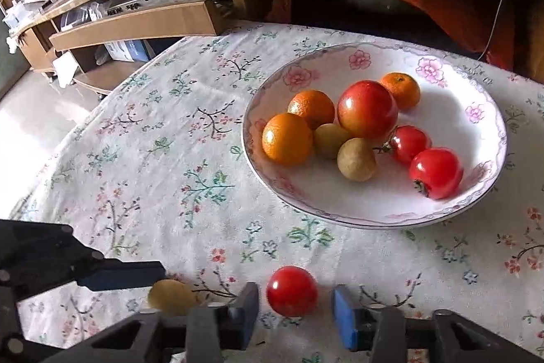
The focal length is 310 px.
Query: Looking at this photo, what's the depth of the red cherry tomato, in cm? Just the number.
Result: 13.5
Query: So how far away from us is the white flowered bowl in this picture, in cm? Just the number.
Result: 20.3
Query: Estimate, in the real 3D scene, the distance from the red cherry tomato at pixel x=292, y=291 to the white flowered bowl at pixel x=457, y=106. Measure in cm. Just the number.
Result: 18.7
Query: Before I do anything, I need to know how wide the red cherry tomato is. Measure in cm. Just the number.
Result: 2.4
